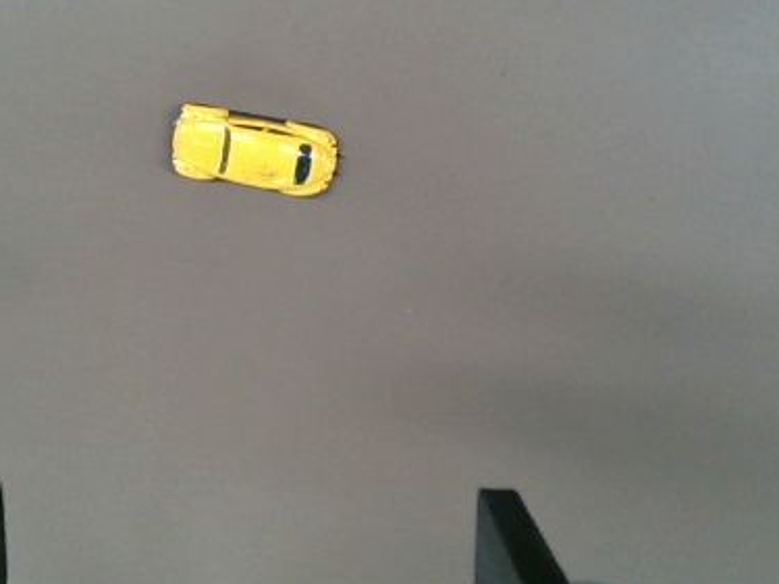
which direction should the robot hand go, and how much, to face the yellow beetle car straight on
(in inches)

left by 1.1 and up by 2.4

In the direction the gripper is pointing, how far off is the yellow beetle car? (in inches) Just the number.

13.6

